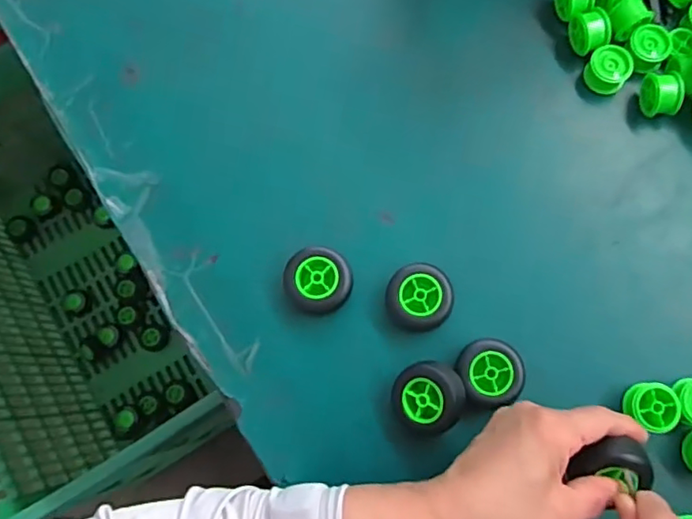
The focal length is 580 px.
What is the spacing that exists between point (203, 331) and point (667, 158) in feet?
1.273

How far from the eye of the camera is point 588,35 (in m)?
0.443

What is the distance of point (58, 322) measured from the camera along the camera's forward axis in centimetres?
113.3

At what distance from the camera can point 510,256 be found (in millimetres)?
450

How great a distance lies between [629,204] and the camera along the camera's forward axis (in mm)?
435

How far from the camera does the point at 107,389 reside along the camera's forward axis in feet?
3.633

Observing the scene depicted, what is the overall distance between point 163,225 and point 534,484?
0.325 meters

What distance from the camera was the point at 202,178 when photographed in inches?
18.73

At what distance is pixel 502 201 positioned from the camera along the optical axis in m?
0.466

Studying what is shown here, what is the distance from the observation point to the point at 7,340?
0.987 meters

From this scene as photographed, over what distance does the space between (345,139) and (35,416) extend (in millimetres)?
715

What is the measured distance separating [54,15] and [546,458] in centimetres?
51.0

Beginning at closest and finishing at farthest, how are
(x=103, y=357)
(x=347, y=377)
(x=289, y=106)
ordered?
1. (x=347, y=377)
2. (x=289, y=106)
3. (x=103, y=357)

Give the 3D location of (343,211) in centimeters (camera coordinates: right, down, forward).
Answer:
(-0.1, -3.9, 47.2)

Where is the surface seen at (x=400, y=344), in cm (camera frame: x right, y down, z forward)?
(4.2, 6.3, 43.3)

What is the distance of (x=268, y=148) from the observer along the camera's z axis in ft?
1.580

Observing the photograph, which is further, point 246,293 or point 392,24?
point 392,24

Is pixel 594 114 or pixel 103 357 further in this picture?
pixel 103 357

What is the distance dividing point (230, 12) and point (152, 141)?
13.0 cm

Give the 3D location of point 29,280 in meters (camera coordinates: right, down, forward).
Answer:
(-0.575, 0.038, 1.139)

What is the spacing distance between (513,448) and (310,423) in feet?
0.536

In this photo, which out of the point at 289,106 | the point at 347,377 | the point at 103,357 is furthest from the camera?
the point at 103,357

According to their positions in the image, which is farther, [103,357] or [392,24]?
[103,357]
